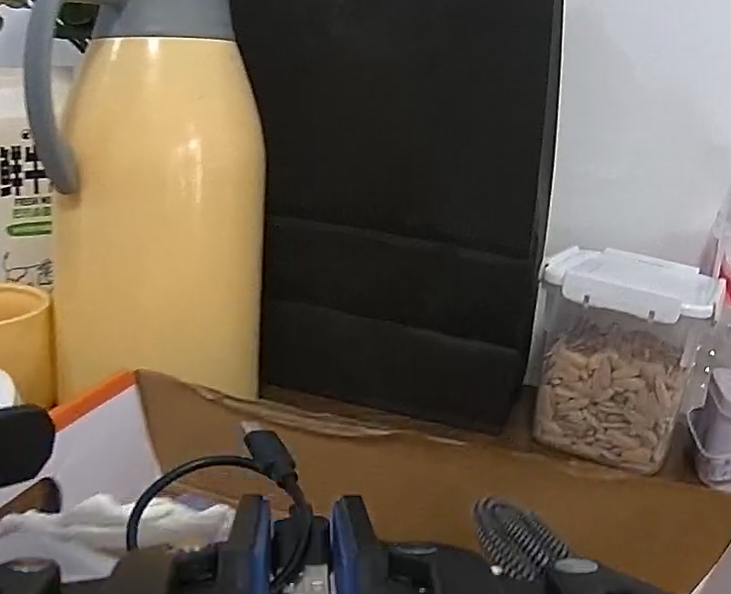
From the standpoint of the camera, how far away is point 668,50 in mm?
519

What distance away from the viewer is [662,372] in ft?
1.45

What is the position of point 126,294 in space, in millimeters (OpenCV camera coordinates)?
(-141, -2, 419)

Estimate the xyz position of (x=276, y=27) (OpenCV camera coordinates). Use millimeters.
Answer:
(-62, -199, 515)

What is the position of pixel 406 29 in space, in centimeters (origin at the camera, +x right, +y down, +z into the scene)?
(3.0, -18.2, 47.9)

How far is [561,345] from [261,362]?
0.23 m

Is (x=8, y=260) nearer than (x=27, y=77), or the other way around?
(x=27, y=77)

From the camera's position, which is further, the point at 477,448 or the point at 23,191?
the point at 23,191

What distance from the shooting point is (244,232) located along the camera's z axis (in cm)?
44.8

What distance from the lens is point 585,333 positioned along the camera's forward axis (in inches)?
18.19

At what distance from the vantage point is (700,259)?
54.2 cm

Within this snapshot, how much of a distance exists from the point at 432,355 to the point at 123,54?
0.29 meters

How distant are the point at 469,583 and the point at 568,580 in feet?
0.04

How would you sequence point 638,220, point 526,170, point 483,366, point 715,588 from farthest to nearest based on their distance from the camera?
1. point 638,220
2. point 483,366
3. point 526,170
4. point 715,588

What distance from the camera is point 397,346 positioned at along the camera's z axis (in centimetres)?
52.2

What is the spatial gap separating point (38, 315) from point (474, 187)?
0.30 meters

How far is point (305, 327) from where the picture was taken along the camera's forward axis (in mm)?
546

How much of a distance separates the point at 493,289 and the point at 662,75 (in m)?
0.23

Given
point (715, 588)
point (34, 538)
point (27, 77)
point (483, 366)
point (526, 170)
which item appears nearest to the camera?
point (34, 538)

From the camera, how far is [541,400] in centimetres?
49.0

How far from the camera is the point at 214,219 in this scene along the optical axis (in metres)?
0.43

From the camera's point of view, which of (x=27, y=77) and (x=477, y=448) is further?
(x=27, y=77)

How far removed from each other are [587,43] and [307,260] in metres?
0.28
